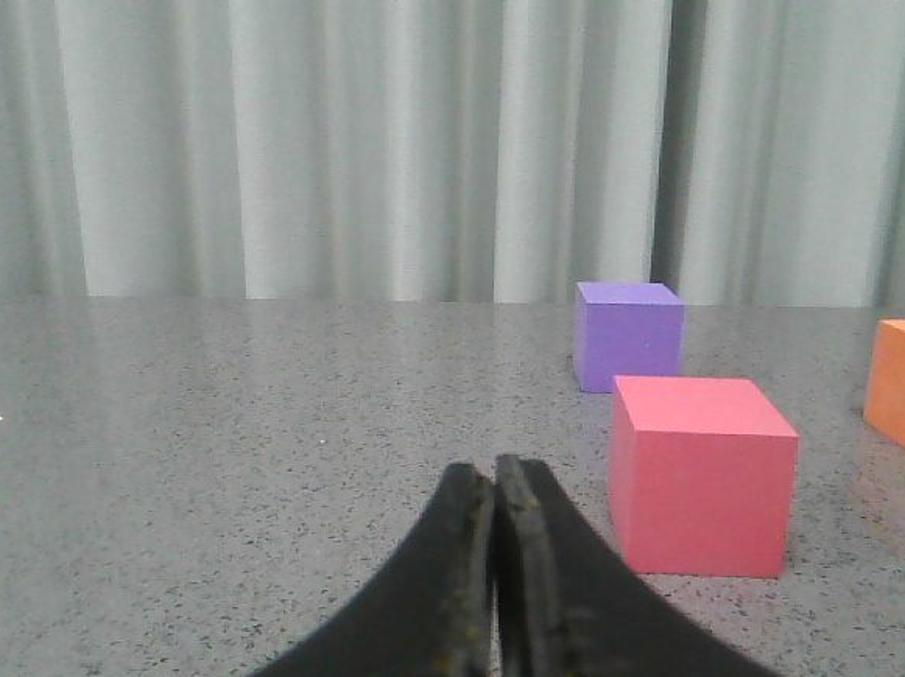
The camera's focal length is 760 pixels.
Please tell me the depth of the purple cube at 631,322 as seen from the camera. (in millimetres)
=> About 474 mm.
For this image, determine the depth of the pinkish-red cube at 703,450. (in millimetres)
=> About 282 mm.
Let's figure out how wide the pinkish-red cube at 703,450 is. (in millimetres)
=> About 75 mm.
